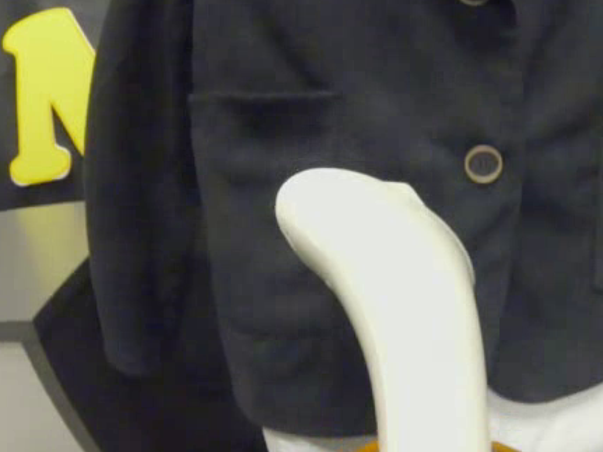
Seen from the camera, the point at <136, 200> lies at a depth of 31 cm.
Checking the point at <318, 160> against the garment steamer at <410, 372>, the farther from the camera turns out to be the point at <318, 160>.
In this image, the depth of the point at <412, 42> is roughly 24 cm.
